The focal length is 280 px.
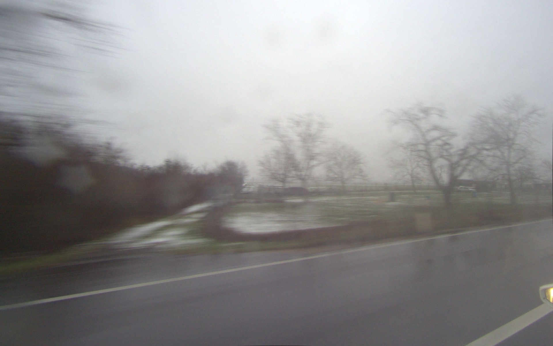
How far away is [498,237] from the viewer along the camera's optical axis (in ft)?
24.2

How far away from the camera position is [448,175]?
2483cm

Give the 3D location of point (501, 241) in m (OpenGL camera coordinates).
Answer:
(5.68, -1.62, -7.22)

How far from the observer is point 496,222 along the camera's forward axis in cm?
1076

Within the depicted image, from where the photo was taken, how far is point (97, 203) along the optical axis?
11.5 meters

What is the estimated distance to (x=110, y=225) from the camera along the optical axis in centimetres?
1210

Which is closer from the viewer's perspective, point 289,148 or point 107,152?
point 107,152

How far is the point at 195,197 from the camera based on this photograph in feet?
96.3

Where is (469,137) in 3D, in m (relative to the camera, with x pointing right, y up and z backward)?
(16.77, 3.15, -24.85)

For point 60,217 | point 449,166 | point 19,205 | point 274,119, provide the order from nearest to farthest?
1. point 19,205
2. point 60,217
3. point 449,166
4. point 274,119

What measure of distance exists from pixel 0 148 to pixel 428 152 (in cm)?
2845

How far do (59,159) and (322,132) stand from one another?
73.6 feet

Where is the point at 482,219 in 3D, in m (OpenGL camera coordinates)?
(8.43, -1.77, -11.74)

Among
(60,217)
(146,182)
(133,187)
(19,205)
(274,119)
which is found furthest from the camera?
(274,119)

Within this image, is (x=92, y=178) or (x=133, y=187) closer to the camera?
(x=92, y=178)

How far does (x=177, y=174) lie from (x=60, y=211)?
38.9ft

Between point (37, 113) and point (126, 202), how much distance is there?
19.0ft

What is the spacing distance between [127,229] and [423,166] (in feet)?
79.3

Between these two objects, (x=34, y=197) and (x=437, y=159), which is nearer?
(x=34, y=197)

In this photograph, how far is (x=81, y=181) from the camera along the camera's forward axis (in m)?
10.6

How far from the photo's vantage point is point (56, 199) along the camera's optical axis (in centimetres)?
954

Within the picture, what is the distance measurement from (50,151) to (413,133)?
1128 inches

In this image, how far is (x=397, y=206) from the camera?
2459cm
